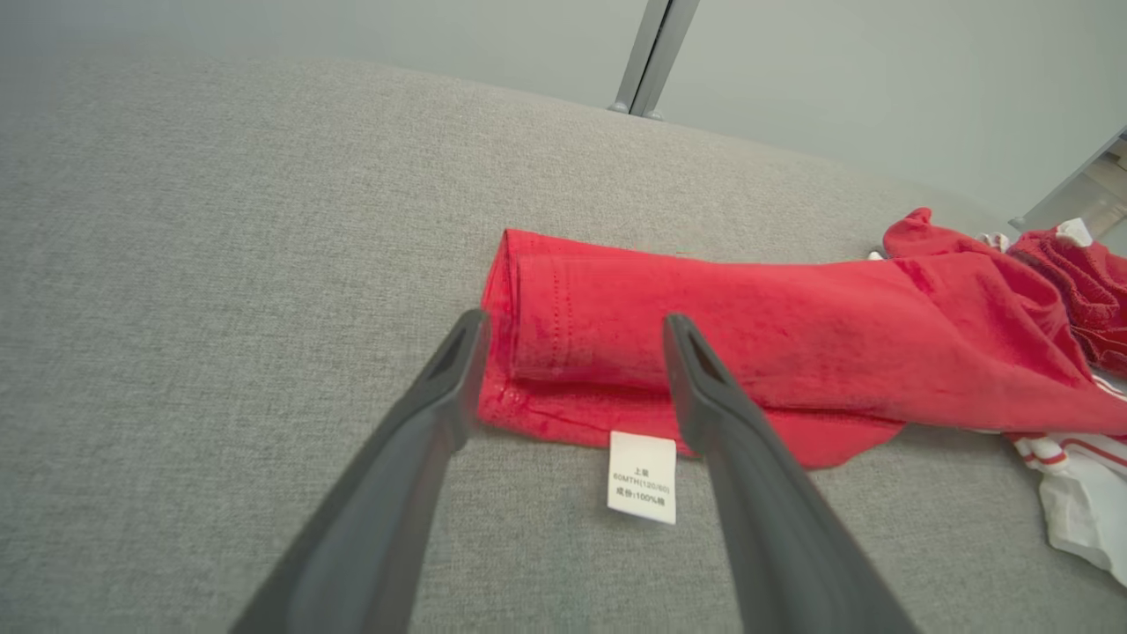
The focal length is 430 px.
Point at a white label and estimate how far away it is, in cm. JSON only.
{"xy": [644, 454], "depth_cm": 16.1}
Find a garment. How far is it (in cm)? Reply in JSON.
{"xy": [921, 337], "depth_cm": 19.0}
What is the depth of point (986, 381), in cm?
19.7
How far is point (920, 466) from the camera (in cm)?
20.5
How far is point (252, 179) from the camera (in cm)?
21.3
